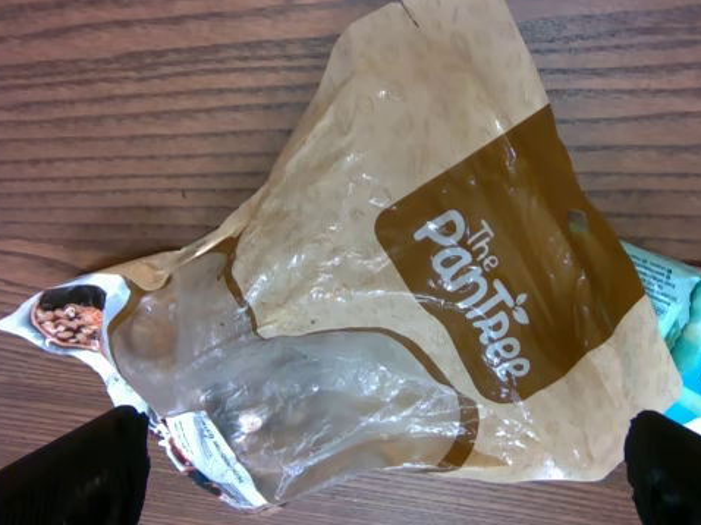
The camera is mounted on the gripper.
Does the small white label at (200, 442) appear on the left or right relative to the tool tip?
Left.

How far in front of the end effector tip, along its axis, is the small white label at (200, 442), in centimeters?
Approximately 6.8 cm.

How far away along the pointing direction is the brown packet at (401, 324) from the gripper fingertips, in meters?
Approximately 0.047 m.

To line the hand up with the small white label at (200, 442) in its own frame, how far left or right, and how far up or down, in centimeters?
7.9 cm to the left; 7.2 cm down.

